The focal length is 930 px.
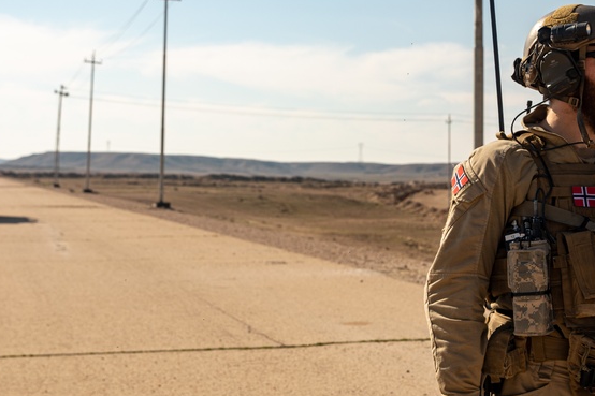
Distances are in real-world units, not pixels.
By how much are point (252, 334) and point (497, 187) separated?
6.51m

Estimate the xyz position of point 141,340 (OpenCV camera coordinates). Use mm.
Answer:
(-1458, 1343, 8886)

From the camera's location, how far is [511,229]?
2916 millimetres

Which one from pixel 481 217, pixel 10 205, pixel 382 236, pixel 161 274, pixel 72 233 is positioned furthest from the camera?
pixel 10 205

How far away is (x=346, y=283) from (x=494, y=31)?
9723 millimetres

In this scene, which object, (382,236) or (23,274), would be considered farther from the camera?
(382,236)

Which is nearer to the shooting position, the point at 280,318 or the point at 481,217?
the point at 481,217

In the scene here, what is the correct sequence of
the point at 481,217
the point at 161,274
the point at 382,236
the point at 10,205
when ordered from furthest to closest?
the point at 10,205
the point at 382,236
the point at 161,274
the point at 481,217

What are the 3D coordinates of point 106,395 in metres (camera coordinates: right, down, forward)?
(-1.37, 1.43, 6.85)

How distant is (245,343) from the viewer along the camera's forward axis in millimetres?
8688

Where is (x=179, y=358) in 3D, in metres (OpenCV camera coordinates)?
(-1.00, 1.38, 8.06)

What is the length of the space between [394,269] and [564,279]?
41.3 feet

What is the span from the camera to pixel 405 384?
7026 mm

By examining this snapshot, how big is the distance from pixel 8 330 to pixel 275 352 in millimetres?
2944

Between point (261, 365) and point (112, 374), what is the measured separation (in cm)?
119

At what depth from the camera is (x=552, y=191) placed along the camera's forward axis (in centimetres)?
292

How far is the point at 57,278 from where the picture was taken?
44.7ft

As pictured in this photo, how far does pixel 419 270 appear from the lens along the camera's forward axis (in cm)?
1528

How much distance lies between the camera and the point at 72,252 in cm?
1755

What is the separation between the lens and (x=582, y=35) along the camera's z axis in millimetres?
3001

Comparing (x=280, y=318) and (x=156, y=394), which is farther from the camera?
(x=280, y=318)

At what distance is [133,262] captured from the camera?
15856 mm

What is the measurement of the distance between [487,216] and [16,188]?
208ft
